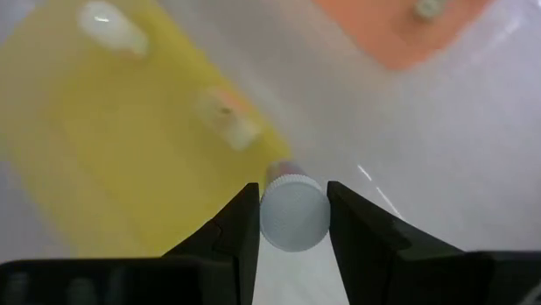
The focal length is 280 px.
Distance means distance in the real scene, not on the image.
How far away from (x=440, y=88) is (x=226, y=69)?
209 millimetres

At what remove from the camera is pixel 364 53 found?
275mm

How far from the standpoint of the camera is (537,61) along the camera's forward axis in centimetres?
25.2

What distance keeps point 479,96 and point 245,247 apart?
0.924 ft

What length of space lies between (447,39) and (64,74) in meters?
0.388

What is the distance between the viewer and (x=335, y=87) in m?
0.278

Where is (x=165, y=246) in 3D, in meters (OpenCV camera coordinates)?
(-0.107, 0.095, 0.289)

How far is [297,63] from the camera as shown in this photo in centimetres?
28.5

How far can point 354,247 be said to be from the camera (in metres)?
0.084

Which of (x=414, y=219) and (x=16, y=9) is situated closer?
(x=414, y=219)

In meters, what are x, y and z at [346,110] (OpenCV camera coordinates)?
(0.074, -0.040, 0.275)

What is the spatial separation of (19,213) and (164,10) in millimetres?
278

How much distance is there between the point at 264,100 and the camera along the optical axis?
0.286 meters

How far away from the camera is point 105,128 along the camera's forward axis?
1.009 ft

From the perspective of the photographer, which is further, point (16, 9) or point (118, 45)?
point (16, 9)

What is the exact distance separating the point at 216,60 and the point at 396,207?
22.9cm

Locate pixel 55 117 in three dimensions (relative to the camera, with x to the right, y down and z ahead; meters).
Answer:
(-0.240, -0.039, 0.316)

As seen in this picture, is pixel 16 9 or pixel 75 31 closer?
pixel 75 31

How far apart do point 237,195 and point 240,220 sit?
0.019 m

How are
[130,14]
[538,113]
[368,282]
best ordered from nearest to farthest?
1. [368,282]
2. [538,113]
3. [130,14]

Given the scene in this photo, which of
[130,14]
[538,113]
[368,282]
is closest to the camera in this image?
[368,282]

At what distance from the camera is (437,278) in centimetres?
4.9

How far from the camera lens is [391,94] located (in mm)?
269
